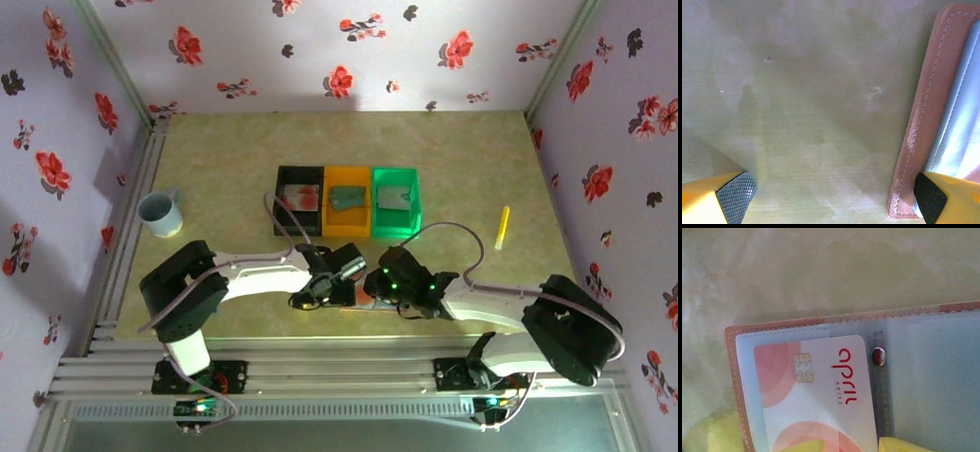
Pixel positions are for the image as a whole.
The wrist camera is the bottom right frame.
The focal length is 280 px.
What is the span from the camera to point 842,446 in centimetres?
9.9

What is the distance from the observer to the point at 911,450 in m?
0.08

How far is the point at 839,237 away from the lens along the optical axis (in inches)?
4.14

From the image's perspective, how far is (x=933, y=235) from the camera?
0.09 m

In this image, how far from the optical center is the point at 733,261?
143 mm

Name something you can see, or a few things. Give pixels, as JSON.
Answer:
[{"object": "card holder", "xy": [975, 407]}]

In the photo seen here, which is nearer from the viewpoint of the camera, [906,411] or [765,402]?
[906,411]

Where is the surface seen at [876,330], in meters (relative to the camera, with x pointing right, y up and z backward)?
(0.015, 0.003, -0.092)

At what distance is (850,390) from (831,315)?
30 millimetres

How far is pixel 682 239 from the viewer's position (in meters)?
0.17

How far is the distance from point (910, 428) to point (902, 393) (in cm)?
1.1

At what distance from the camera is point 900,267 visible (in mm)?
92

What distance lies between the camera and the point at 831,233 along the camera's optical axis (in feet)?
0.35

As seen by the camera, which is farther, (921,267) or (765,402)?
(765,402)

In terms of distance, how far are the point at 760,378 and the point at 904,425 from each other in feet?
0.21

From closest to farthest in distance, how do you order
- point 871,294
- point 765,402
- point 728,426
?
point 871,294
point 765,402
point 728,426

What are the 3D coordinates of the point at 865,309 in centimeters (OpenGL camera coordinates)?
(1.2, 1.1, -10.1)

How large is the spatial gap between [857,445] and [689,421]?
0.13m
